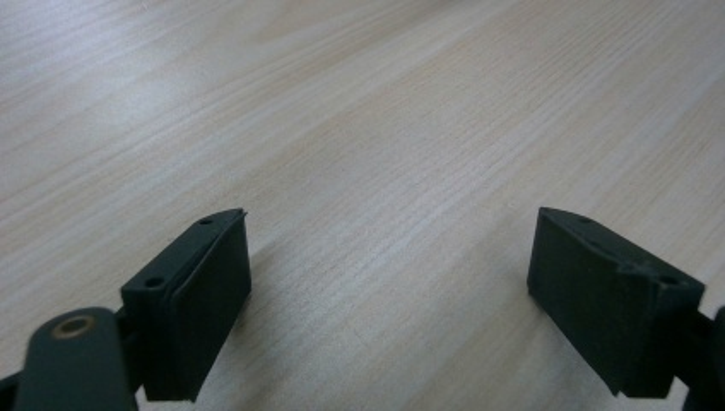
[request] When you look at this photo, can you tell me which of the two, the point at (619, 237) or the point at (294, 285), is positioned farther away from the camera that took it?
A. the point at (294, 285)
B. the point at (619, 237)
[reply] A.
[request] The point at (185, 278) and the point at (476, 310): which one is nearer to the camera?
A. the point at (185, 278)
B. the point at (476, 310)
[reply] A.
[request] Would the point at (118, 77) be more than 30 cm from the camera in this shot?
A. No
B. Yes
[reply] A.
[request] distance from camera to the point at (575, 345)?
A. 7.6 cm
B. 12.5 cm
[reply] A.
